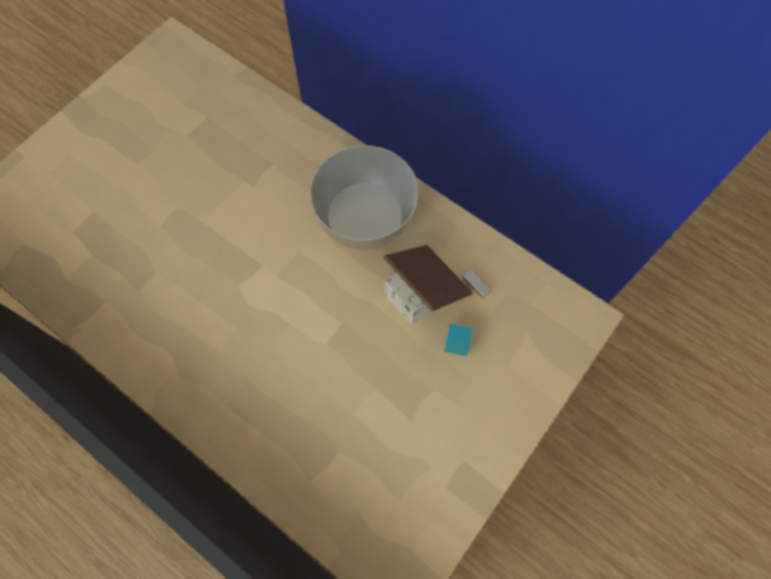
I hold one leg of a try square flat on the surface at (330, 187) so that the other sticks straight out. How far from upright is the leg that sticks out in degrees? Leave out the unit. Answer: 65
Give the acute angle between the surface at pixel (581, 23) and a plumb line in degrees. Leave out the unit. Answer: 0
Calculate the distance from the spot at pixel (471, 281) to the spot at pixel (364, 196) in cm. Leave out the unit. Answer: 26.4
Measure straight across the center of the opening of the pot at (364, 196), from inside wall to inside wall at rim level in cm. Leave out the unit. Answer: 18.6
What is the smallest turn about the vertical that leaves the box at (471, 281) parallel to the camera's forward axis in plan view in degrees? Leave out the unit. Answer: 42
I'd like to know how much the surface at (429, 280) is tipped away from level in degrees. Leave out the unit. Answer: 42
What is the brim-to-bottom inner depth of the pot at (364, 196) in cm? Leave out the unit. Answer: 8.4
